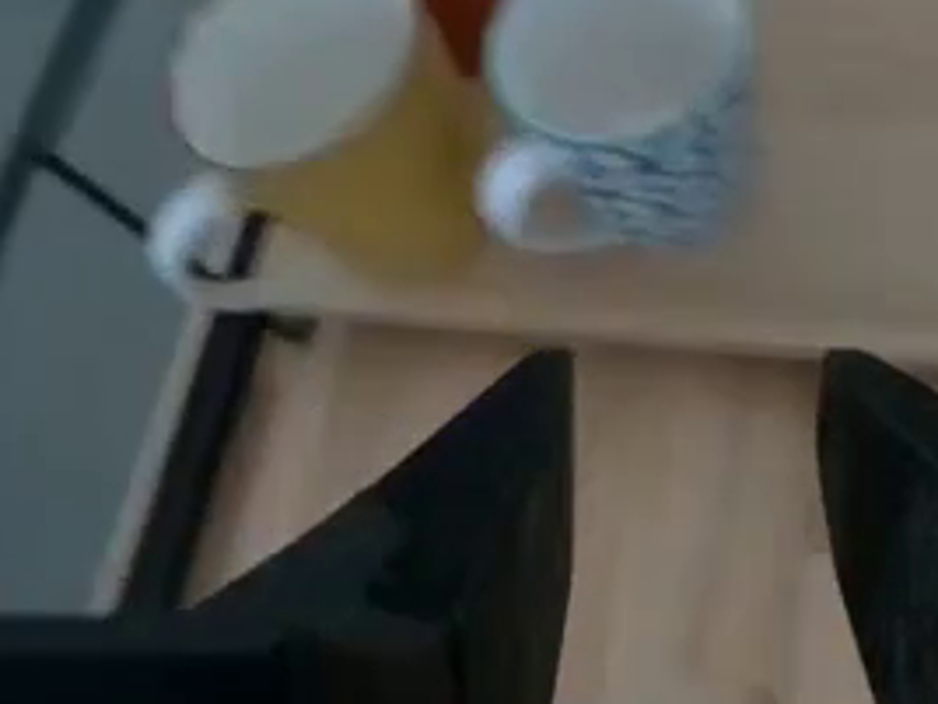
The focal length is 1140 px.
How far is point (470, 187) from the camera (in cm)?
42.6
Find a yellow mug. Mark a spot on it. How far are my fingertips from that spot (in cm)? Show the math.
Where the fingertips would meet: pixel (719, 414), depth ≈ 11.0 cm
Yellow mug: pixel (320, 103), depth ≈ 36.5 cm
Ahead = object depth − fingertip depth = 36.5 − 11.0 = 25.5 cm
Right of the fingertips ≈ -10.5 cm
Down from the fingertips ≈ -5.5 cm
Distance = √(ahead² + right² + down²) = √(25.5² + (-10.5)² + (-5.5)²) = 28.1 cm
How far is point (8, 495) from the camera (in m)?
1.537
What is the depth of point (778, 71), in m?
0.473
